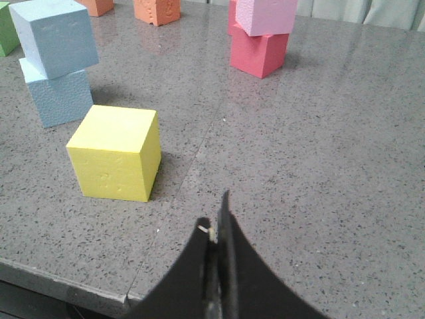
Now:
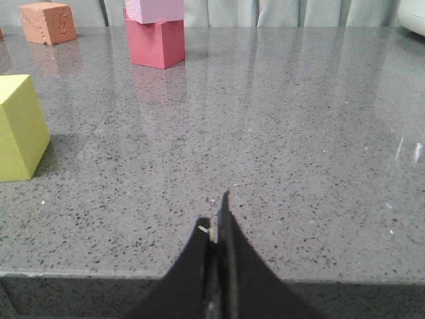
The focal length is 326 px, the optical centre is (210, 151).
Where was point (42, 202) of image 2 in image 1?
[157, 230]
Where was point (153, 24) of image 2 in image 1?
[260, 37]
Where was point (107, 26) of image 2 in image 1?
[208, 3]
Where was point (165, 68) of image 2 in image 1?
[262, 77]
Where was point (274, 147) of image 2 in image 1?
[360, 211]
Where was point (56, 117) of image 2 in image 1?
[164, 130]
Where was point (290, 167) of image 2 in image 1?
[373, 241]
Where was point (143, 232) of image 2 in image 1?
hidden
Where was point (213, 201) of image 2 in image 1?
[296, 265]
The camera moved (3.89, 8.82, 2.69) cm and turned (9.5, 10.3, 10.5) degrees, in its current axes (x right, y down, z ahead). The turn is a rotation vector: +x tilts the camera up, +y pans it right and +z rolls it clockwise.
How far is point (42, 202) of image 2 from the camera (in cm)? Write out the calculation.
Match in image 1: (157, 230)
Lens distortion: small
Corrected for the turn = (157, 230) rotated by (-9.5, -10.3, -10.5) degrees = (112, 310)
Shift in y = 310 - 202 = 108 px
Pixels from centre = 310 - 151 = 159 px
Depth = (focal length * move down - pixels from centre * move ahead) / shift = (326 * 8.82 - 159 * 2.69) / 108 = (2875.32 - 427.71) / 108 = 2447.61 / 108 = 22.7 cm
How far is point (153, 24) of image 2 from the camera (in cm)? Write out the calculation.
Match in image 1: (260, 37)
Lens distortion: small
Corrected for the turn = (260, 37) rotated by (-9.5, -10.3, -10.5) degrees = (185, 94)
Shift in y = 94 - 24 = 70 px
Pixels from centre = 94 - 151 = -57 px
Depth = (focal length * move down - pixels from centre * move ahead) / shift = (326 * 8.82 - (-57) * 2.69) / 70 = (2875.32 - (-153.33)) / 70 = 3028.65 / 70 = 43.3 cm
